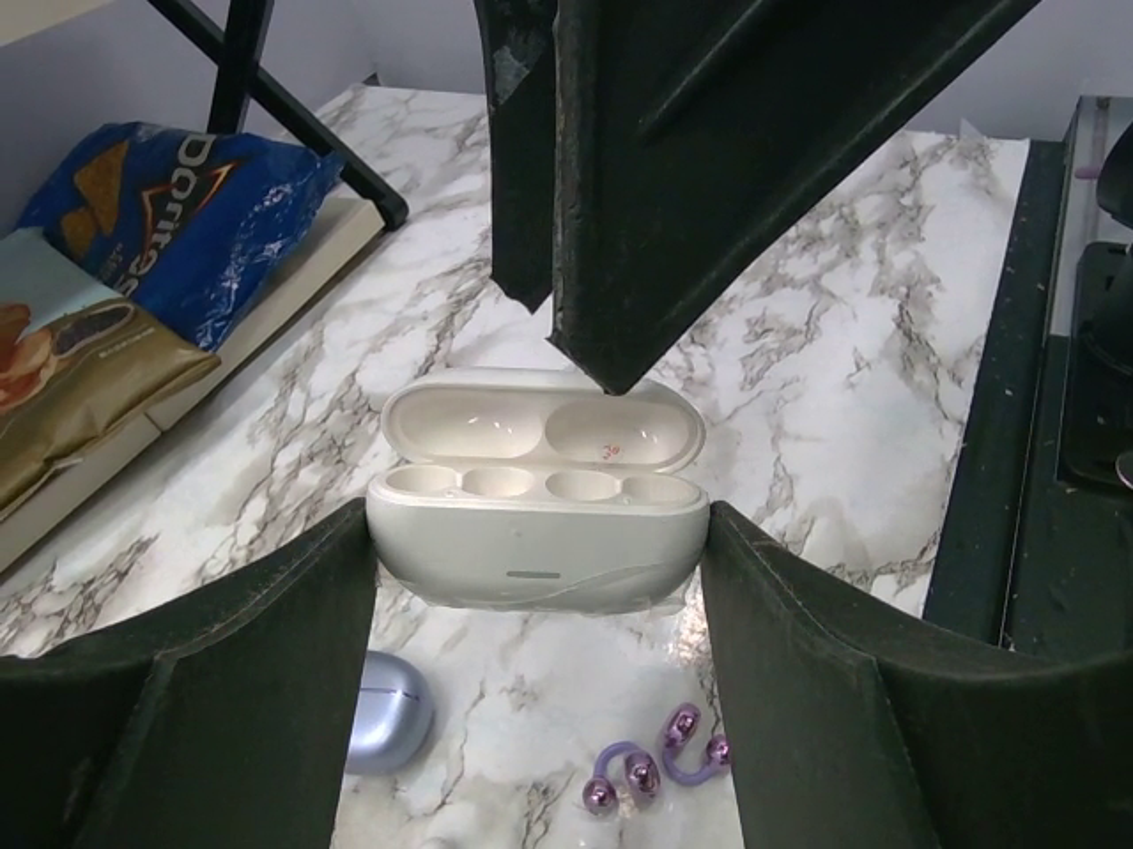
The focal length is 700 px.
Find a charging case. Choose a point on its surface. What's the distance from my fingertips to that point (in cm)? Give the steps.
Where the fingertips would meet: pixel (541, 520), depth ≈ 14.9 cm
Charging case: pixel (537, 499), depth ≈ 12.9 cm
Ahead = object depth − fingertip depth = 12.9 − 14.9 = -2.0 cm
Right of the fingertips ≈ 0.0 cm
Down from the fingertips ≈ -0.6 cm
Distance = √(ahead² + right² + down²) = √((-2.0)² + 0.0² + (-0.6)²) = 2.1 cm
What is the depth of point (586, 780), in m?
0.27
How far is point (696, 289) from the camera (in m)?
0.10
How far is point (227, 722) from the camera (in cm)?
8.1
